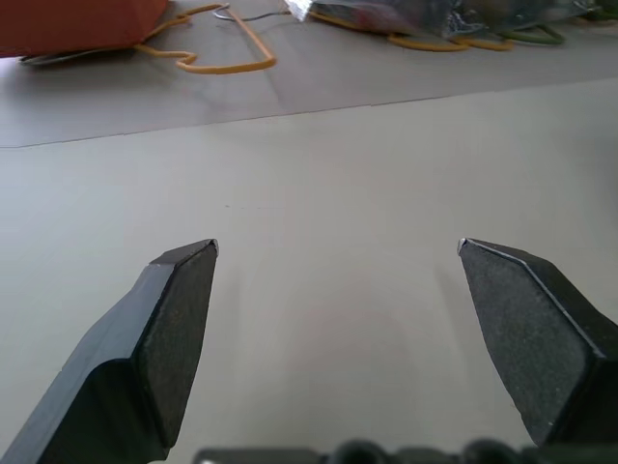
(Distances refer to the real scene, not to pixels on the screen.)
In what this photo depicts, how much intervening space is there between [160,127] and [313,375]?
0.171 m

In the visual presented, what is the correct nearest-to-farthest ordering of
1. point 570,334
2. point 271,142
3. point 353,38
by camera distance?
1. point 570,334
2. point 271,142
3. point 353,38

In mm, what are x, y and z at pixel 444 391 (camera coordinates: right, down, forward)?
(38, 45, 106)

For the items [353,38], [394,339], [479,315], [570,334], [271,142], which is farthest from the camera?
[353,38]

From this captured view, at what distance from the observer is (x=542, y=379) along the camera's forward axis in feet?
0.223

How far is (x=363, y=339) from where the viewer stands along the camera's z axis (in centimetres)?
12.0

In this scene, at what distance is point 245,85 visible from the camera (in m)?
0.254

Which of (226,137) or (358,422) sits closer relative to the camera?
(358,422)

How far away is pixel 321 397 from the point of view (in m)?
0.105

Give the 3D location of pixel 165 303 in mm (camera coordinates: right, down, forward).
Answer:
(-26, 13, 69)

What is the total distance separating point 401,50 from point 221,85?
5.97 inches

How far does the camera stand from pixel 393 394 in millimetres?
106

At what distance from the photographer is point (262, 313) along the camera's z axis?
127mm

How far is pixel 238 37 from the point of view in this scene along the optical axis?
0.311 meters

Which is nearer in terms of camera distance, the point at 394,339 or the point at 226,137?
the point at 394,339

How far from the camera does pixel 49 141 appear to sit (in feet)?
0.683

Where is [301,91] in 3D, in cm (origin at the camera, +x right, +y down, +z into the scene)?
(-0.5, -9.2, 24.8)

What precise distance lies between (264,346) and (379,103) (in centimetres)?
17.5

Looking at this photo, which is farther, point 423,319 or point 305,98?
point 305,98

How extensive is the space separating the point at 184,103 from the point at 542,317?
0.746 ft

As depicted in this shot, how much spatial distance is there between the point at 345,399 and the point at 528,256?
0.198 feet

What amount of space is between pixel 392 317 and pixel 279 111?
0.151m

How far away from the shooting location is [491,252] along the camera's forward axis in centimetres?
8.9
